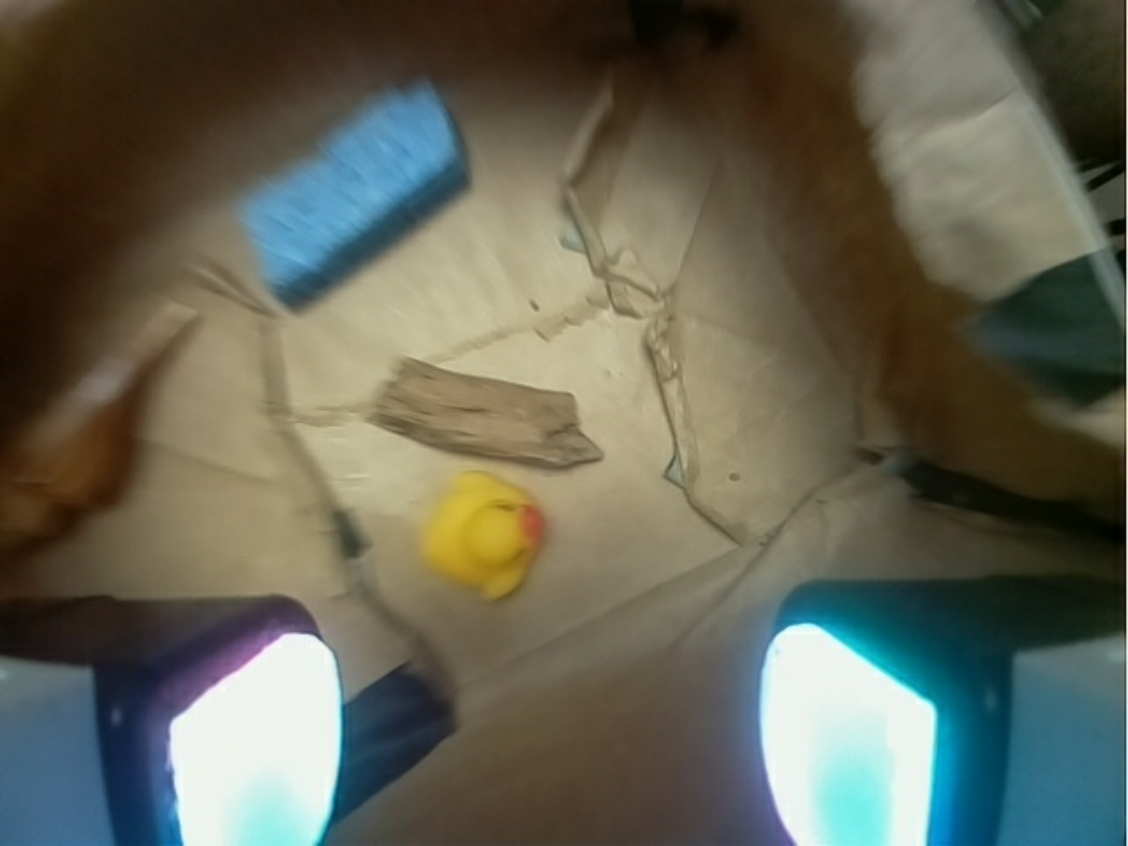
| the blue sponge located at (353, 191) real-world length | 0.066m |
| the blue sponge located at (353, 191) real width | 0.032m |
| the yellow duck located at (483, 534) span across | 0.031m |
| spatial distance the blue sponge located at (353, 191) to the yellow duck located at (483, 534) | 0.101m |
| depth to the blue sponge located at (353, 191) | 0.159m |
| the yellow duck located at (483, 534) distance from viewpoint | 0.153m |
